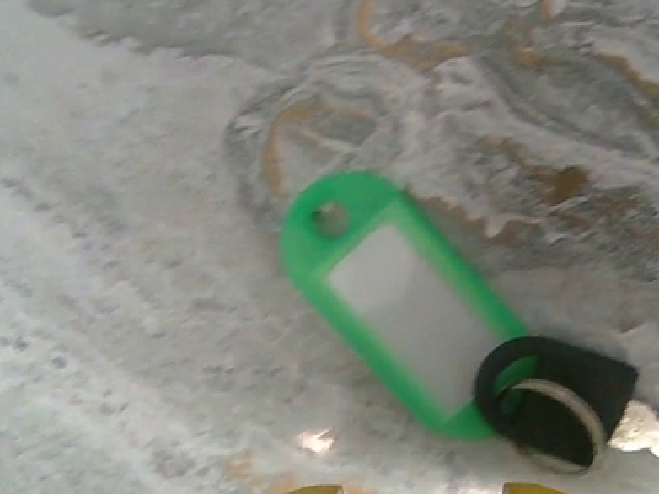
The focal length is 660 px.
1. Camera-to-bright green plastic tag at pixel <403, 300> range in centimetres? Answer in JSON.
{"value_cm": 10.2}
2. Seen from the camera, which is farther off, point <562, 395> or point <26, 456>? Answer in JSON.
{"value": "point <26, 456>"}
3. closest to cam between point <68, 167> and point <594, 265>? Answer in JSON.
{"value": "point <594, 265>"}
4. Range to point <177, 182> in centimetres? Answer in JSON.
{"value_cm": 11.4}
5. depth from camera for point <339, 373>
(Unit: centimetres) Answer in JSON.
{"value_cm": 11.0}
6. Using depth, how far is point <26, 456> from the bright green plastic tag at pixel <403, 300> in centimetres? Answer in JSON.
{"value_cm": 8.2}
7. For this image, is point <208, 491> less than 5 cm away from the camera? Answer in JSON.
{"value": false}
